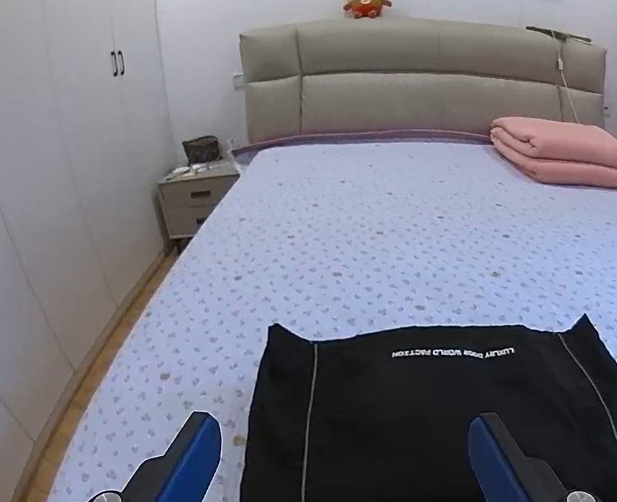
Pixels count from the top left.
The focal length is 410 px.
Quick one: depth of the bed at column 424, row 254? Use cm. 93.9
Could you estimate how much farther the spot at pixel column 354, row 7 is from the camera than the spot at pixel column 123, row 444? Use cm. 123.3
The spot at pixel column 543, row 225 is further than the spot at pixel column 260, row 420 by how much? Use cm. 55.2
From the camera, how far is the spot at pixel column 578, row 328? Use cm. 59.0
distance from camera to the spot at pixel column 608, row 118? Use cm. 183.4
